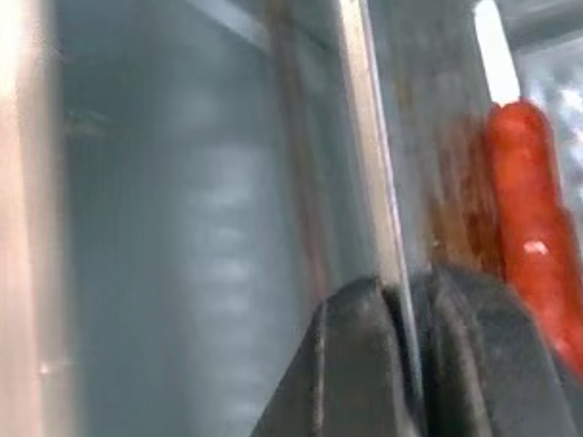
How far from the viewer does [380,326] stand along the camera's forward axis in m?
0.076

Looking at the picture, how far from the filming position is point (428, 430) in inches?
3.10

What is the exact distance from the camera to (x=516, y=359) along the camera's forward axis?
68 mm

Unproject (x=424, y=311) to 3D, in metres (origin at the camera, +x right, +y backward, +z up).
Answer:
(0.015, -0.086, -0.011)

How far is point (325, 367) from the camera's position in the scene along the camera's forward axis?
0.071 meters

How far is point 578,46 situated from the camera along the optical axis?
27.8 centimetres

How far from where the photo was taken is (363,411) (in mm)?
66

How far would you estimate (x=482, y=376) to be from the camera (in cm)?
6.7

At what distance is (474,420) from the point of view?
6.5cm

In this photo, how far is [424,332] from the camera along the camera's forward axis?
84mm

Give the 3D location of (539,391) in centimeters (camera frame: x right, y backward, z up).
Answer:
(2.2, -6.5, -1.5)
